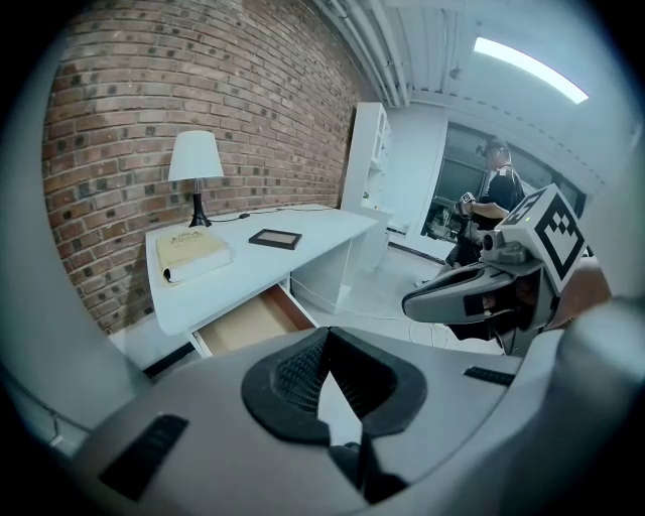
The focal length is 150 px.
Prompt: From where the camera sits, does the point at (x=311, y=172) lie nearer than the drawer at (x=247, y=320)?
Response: nope

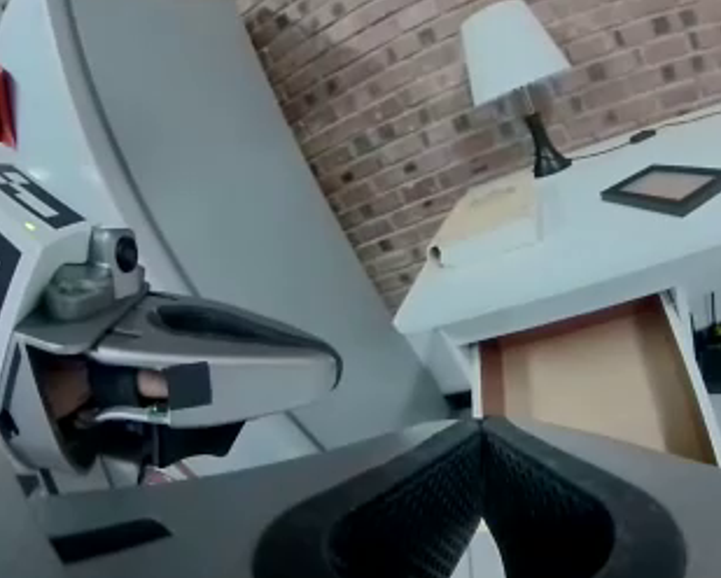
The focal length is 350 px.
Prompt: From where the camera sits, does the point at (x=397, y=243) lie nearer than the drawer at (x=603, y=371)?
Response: nope

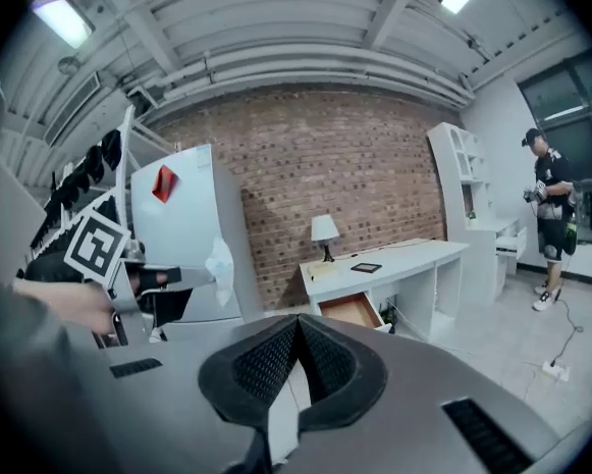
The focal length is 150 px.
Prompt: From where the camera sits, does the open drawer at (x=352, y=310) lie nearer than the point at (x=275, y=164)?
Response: yep

